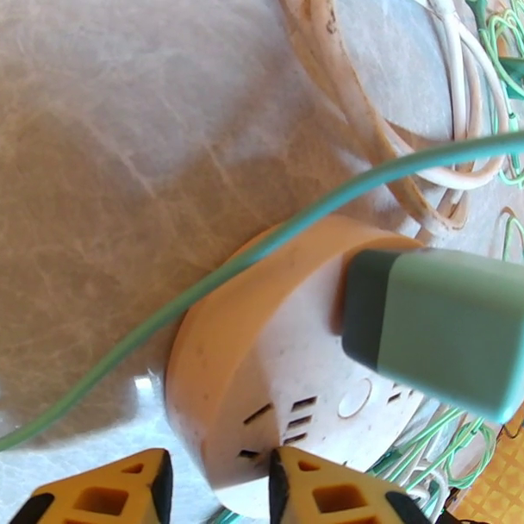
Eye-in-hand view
### Using column numbers that increase to the right, is the column of the green plug at (x=451, y=332) the bigger number compared with the round white socket at (x=270, y=379)? Answer in JSON.
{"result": "yes"}

### Panning a tight window horizontally from the round white socket at (x=270, y=379) toward the green plug at (x=451, y=332): is that a pan to the right or left? Answer in JSON.
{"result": "right"}

